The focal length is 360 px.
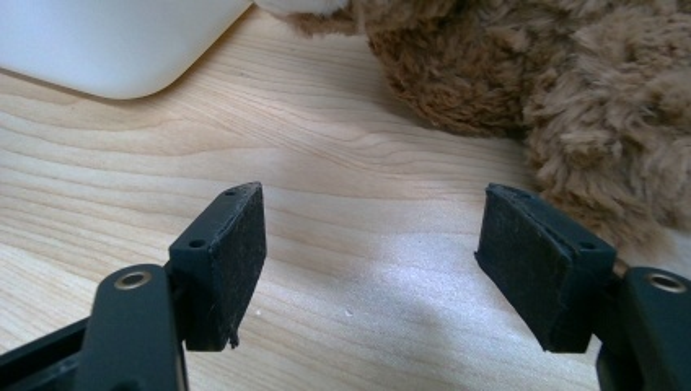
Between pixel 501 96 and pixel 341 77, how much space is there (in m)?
0.09

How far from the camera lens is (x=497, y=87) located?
0.14 metres

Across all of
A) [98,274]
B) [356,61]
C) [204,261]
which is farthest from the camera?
[356,61]

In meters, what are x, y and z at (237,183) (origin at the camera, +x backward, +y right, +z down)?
(-0.160, -0.049, -0.005)

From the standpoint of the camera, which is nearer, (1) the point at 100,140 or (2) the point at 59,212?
(2) the point at 59,212

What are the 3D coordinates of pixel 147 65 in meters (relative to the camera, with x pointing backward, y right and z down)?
(-0.167, -0.093, -0.061)

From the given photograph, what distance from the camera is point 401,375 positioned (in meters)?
0.12

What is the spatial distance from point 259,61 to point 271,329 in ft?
0.49

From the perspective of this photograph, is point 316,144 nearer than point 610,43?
No

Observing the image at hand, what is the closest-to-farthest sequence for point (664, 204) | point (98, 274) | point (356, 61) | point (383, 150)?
point (664, 204), point (98, 274), point (383, 150), point (356, 61)

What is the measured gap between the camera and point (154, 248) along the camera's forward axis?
0.14m

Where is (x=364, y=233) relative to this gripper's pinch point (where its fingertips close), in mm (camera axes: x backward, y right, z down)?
(-34, -1, 9)

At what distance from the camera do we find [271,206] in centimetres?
15.4

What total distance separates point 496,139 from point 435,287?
84 millimetres

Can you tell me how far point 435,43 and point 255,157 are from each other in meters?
0.09

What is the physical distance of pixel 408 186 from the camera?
0.521 feet

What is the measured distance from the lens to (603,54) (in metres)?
0.10

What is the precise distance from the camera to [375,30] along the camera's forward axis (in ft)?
0.35

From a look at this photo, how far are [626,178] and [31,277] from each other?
8.15 inches

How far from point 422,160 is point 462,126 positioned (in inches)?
0.94

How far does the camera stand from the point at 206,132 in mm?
176

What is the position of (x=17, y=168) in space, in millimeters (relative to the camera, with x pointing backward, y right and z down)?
(-165, -154, -13)

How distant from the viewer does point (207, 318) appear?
0.07 meters

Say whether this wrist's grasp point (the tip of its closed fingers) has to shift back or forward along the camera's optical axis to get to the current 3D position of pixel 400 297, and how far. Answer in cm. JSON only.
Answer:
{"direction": "forward", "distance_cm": 2.0}

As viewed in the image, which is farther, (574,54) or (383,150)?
(383,150)

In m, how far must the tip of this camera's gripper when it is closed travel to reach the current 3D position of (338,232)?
0.04

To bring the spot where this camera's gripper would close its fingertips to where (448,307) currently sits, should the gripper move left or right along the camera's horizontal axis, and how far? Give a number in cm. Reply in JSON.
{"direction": "right", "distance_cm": 3.0}
